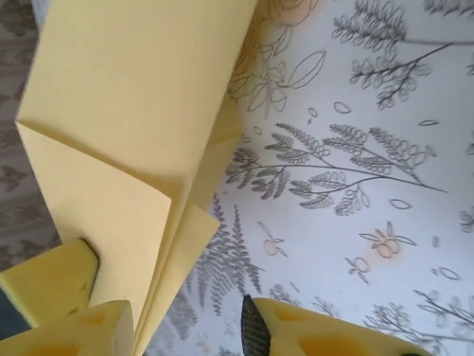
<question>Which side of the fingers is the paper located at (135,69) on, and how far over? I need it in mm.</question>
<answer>Left: 19 mm</answer>
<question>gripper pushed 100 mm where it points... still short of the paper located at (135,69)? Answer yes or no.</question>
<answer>No</answer>
